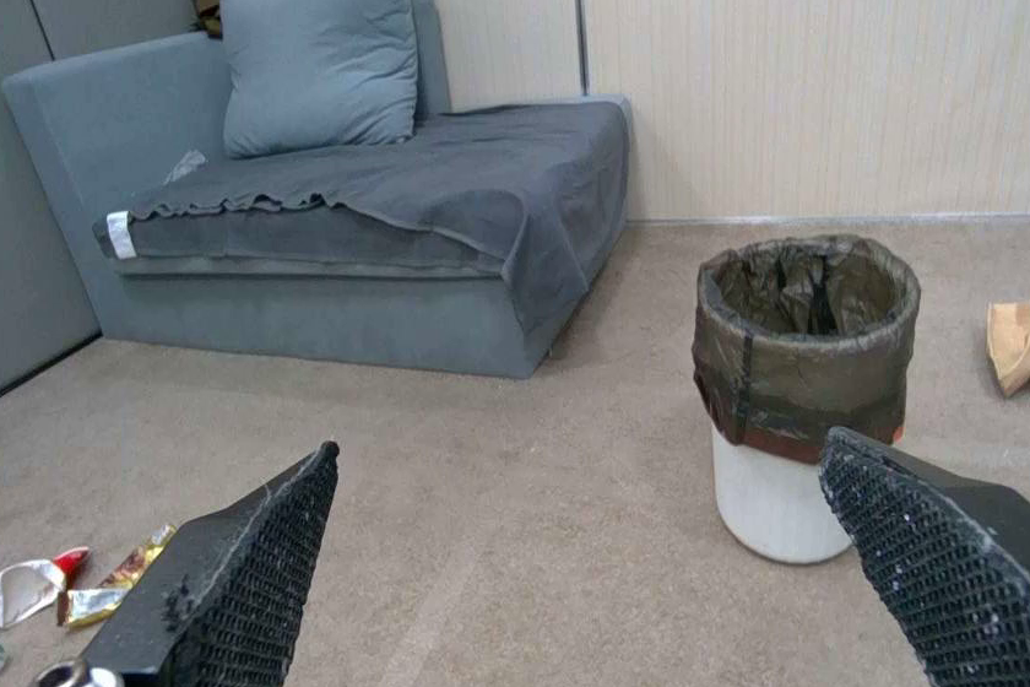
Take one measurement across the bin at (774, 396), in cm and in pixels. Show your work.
Real size ≈ 23.5 cm
Endpoints: (698, 391), (906, 405)
Apparent size = √((906 − 698)² + (405 − 391)²) = 208 px
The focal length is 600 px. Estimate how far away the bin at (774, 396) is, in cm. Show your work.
Distance from the camera = focal length × real size ÷ apparent size = 600 × 23.5 ÷ 208 = 67.8 cm
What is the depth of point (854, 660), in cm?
66.9
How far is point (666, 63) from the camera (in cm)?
159.0
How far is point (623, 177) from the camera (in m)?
1.578
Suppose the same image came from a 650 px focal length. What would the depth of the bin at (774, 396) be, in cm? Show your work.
Distance from the camera = focal length × real size ÷ apparent size = 650 × 23.5 ÷ 208 = 73.4 cm
